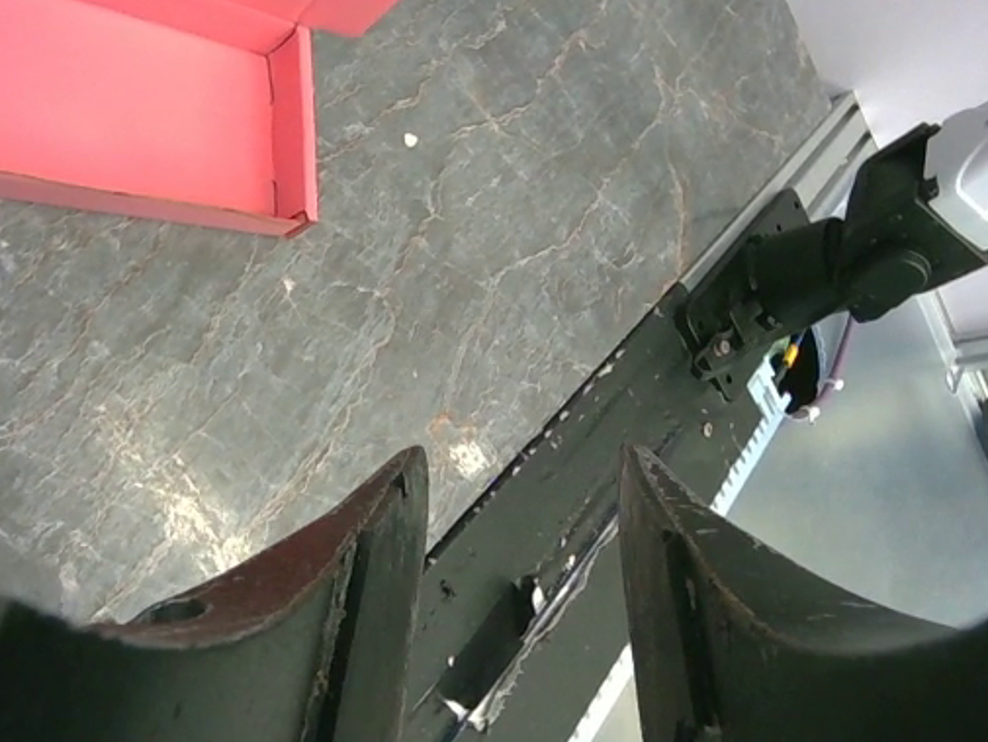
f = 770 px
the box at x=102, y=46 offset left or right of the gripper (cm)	14.7 left
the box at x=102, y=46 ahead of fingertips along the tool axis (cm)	17.6
